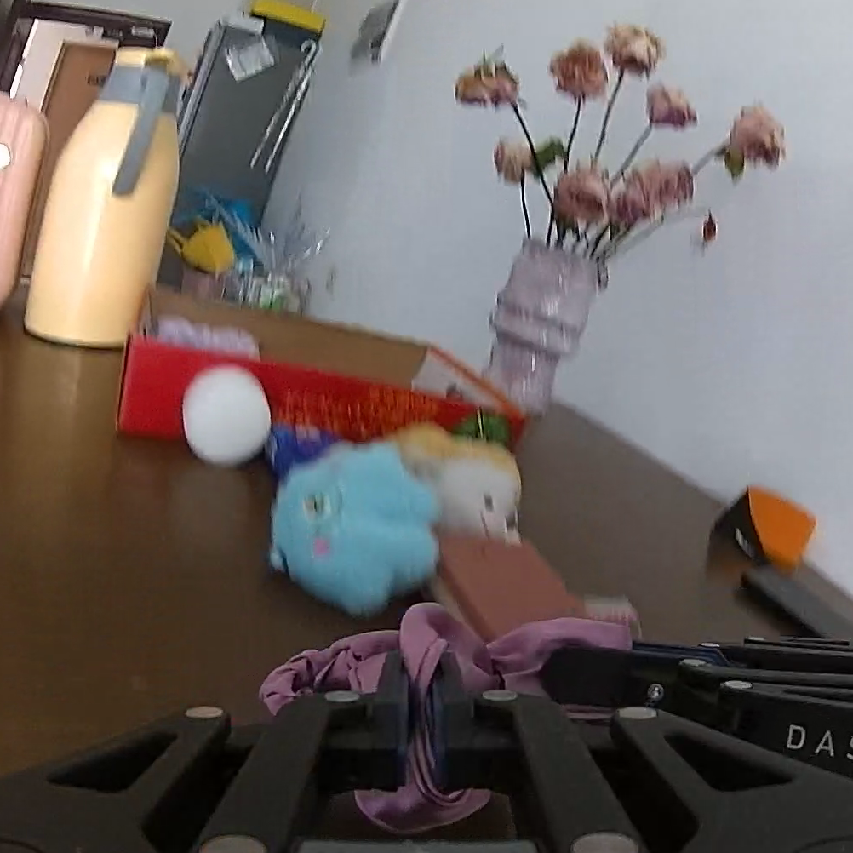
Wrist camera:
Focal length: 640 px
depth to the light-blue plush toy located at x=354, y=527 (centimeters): 32
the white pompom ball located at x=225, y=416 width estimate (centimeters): 6
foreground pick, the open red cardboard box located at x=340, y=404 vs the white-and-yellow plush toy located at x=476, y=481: white-and-yellow plush toy
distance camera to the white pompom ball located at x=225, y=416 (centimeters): 41
